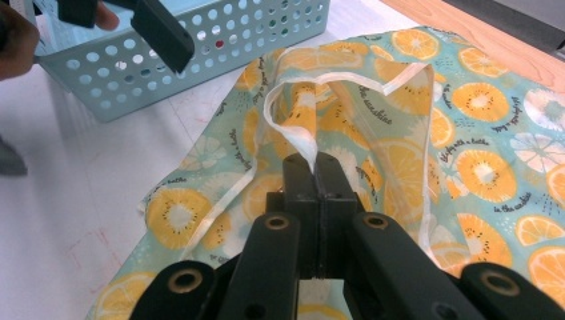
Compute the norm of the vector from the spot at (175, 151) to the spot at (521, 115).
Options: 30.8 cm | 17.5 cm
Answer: 30.8 cm
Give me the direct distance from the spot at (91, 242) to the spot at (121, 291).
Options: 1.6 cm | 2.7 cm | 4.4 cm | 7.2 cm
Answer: 7.2 cm
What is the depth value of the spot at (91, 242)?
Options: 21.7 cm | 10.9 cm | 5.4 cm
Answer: 21.7 cm
